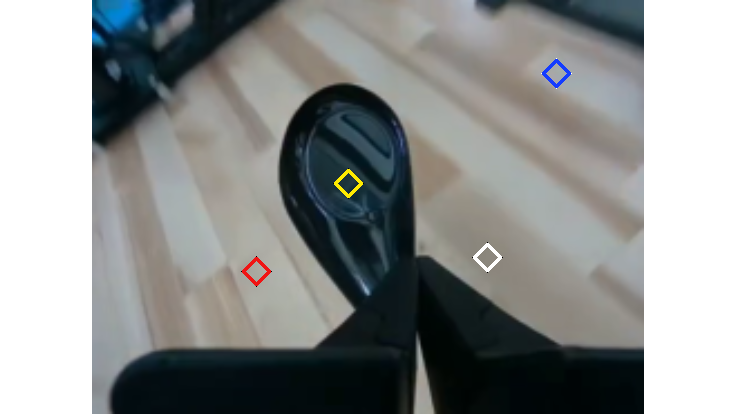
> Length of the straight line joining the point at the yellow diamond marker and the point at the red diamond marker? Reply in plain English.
A straight line from the point at the yellow diamond marker to the point at the red diamond marker would be 0.177 m long.
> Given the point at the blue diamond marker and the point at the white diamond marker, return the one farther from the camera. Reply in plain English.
Out of the point at the blue diamond marker and the point at the white diamond marker, the one further from the camera is the point at the blue diamond marker.
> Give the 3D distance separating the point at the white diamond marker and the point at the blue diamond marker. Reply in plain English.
The direct distance between the point at the white diamond marker and the point at the blue diamond marker works out to 0.150 m.
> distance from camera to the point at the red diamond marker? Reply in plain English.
From where the picture was taken, the point at the red diamond marker is about 0.279 m away.
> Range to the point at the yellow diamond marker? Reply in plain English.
From the lens, the point at the yellow diamond marker is about 0.129 m away.
